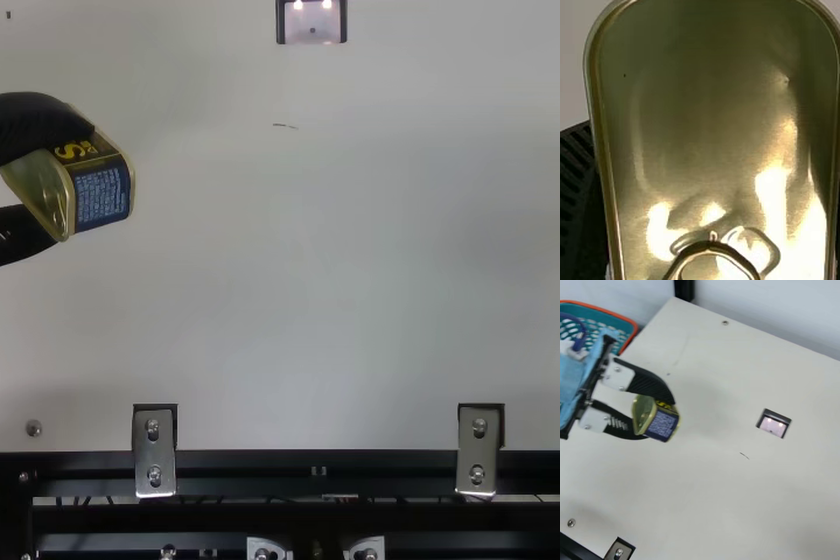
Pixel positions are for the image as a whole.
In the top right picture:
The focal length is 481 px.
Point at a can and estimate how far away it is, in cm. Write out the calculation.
Location: (718, 111)
Edge pixels: (601, 177), (837, 177)
Size in pixels = 837 - 601 = 236 px
True size ~ 5.2 cm
Distance = focal length * true size / size in pixels = 481 * 5.2 / 236 = 10.6 cm
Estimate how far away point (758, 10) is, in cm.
9.8
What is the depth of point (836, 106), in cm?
10.4
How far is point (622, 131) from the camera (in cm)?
10.3
